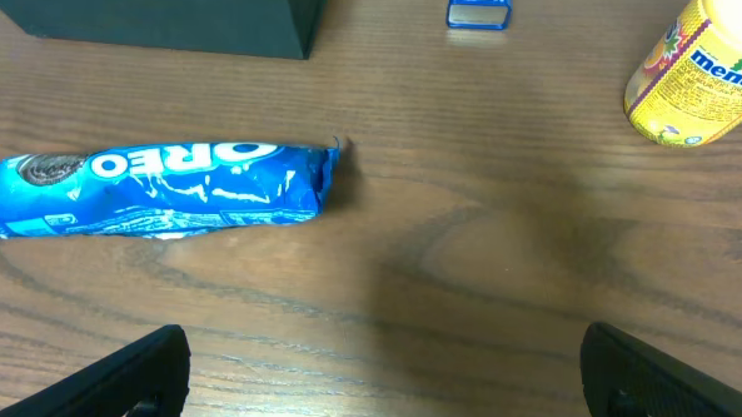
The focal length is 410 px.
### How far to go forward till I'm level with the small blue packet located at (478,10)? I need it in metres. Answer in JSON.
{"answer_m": 0.208}

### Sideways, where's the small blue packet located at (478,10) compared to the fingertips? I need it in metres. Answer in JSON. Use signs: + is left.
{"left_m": -0.060}

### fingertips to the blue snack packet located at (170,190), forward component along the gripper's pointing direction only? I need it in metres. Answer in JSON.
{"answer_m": 0.097}

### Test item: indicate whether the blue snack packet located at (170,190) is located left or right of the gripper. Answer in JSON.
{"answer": "left"}

